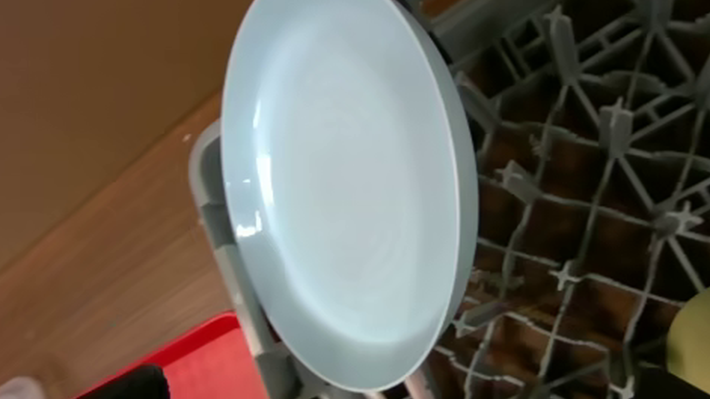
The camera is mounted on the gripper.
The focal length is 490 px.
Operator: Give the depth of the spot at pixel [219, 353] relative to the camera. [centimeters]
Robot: I'd say 41.0 centimeters.
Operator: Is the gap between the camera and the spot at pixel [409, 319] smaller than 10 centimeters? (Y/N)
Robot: N
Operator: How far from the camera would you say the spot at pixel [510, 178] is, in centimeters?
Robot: Depth: 22.4 centimeters.
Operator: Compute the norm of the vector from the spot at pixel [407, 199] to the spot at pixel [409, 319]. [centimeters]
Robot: Roughly 5.3 centimeters in a straight line.
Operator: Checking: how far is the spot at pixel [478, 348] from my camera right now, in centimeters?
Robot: 29.7 centimeters.
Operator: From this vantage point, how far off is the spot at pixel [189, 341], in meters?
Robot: Somewhere near 0.417 meters.
